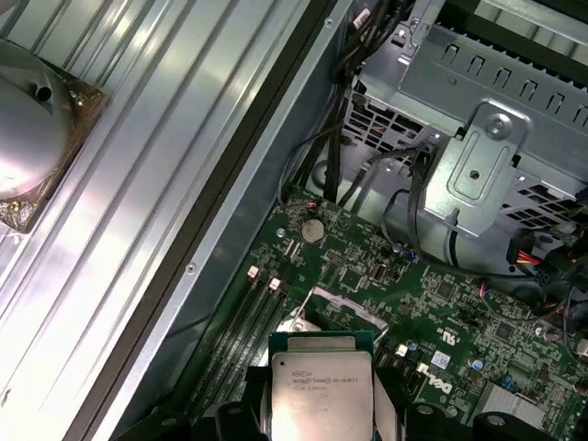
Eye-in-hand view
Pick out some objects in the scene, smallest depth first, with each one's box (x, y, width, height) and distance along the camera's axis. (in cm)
1. silver rounded metal object: [486, 414, 20, 12]; 10.0 cm
2. silver metal bracket: [424, 103, 104, 133]; 23.4 cm
3. black cable: [408, 155, 126, 125]; 25.2 cm
4. black cable: [277, 124, 64, 83]; 28.3 cm
5. silver rounded metal object: [300, 219, 25, 24]; 31.2 cm
6. black cable: [380, 188, 29, 66]; 31.2 cm
7. black cable: [448, 231, 11, 36]; 31.4 cm
8. green motherboard: [180, 188, 408, 252]; 31.6 cm
9. silver rounded metal object: [0, 40, 73, 158]; 31.6 cm
10. black cable: [323, 90, 22, 113]; 33.2 cm
11. black cable: [338, 148, 80, 59]; 33.3 cm
12. black cable: [292, 90, 53, 97]; 33.7 cm

